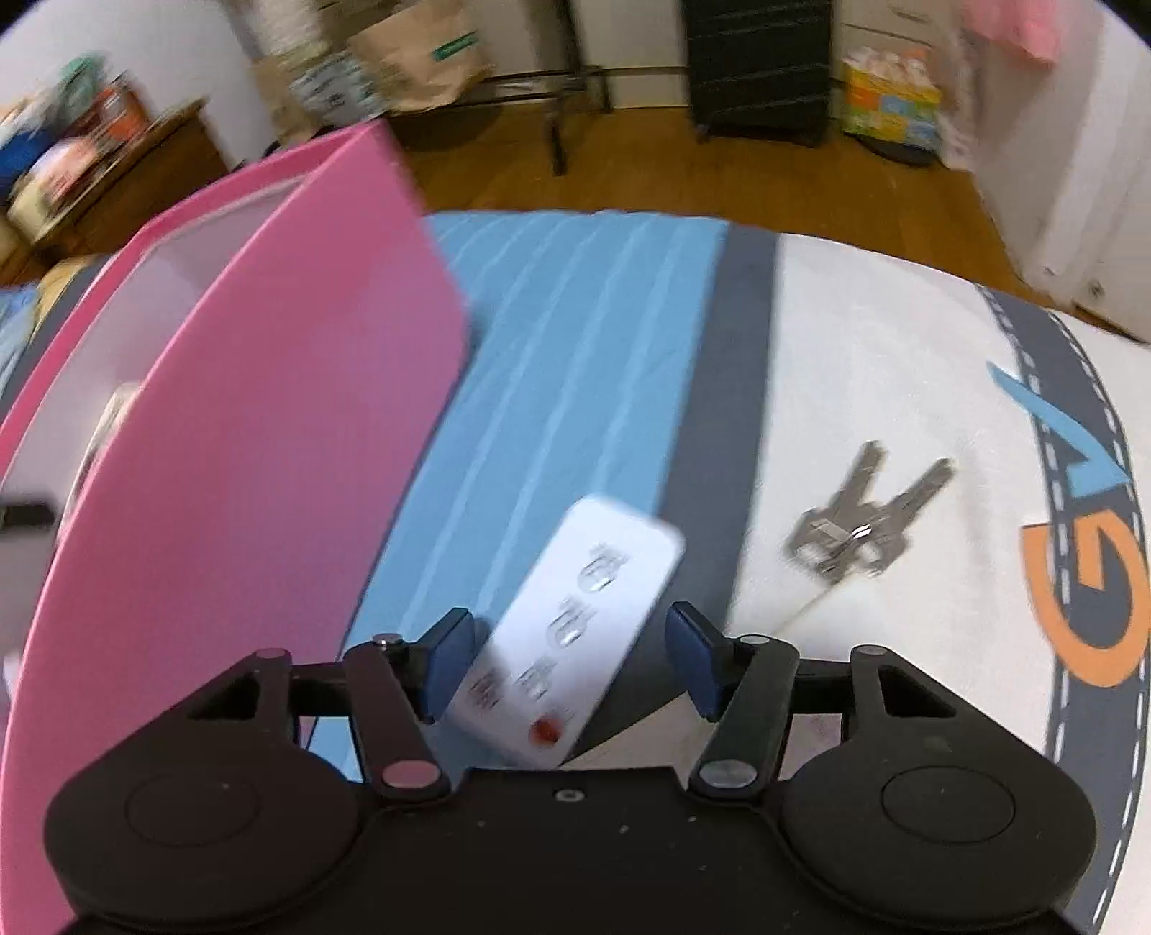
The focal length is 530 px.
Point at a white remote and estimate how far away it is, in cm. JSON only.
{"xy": [537, 680], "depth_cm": 15.7}
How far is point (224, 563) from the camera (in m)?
0.123
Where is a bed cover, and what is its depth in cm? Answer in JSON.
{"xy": [697, 371], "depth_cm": 20.4}
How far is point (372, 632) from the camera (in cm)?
17.6
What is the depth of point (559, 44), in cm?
111.1
